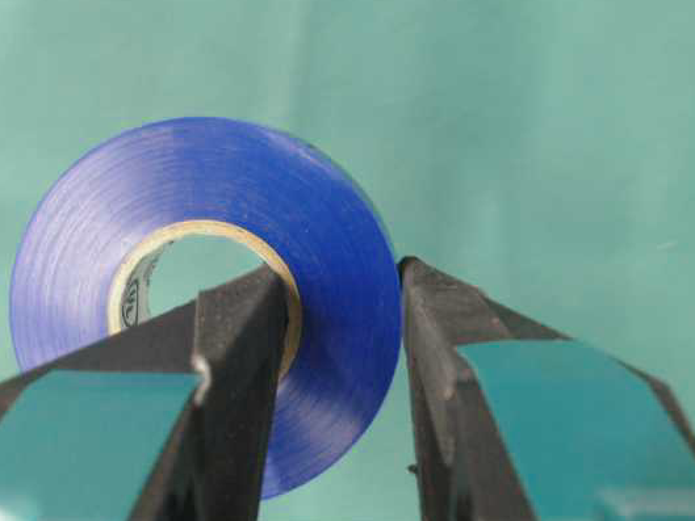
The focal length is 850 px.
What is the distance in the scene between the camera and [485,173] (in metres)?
0.260

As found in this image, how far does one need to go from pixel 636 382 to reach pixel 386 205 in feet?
0.573

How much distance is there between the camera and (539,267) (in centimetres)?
25.6

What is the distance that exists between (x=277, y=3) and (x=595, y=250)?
0.412 ft

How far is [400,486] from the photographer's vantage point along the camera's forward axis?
247 millimetres

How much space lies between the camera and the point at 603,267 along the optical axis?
0.255m

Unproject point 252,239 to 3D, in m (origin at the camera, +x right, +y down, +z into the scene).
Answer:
(-0.015, -0.003, 0.138)

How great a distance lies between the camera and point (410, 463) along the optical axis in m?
0.247

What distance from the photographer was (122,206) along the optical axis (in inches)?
5.37

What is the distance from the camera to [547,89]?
0.264 meters

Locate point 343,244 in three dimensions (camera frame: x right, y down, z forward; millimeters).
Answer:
(-1, -3, 138)

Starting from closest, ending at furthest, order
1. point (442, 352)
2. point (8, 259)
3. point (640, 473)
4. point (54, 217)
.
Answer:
point (640, 473) < point (442, 352) < point (54, 217) < point (8, 259)

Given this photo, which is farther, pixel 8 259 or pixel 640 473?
pixel 8 259

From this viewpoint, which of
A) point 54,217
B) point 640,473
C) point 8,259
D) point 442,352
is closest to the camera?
point 640,473

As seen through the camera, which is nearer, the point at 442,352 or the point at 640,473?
the point at 640,473

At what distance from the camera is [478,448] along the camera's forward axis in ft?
0.273

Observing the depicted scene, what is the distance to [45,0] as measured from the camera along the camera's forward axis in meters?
0.272

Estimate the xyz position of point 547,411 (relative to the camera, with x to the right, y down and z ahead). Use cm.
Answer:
(1.9, 1.5, 8.3)

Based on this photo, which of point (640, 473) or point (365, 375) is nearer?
point (640, 473)

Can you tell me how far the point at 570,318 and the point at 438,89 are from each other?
3.19 inches

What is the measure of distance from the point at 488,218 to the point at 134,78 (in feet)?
0.387

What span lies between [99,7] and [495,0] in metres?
0.126
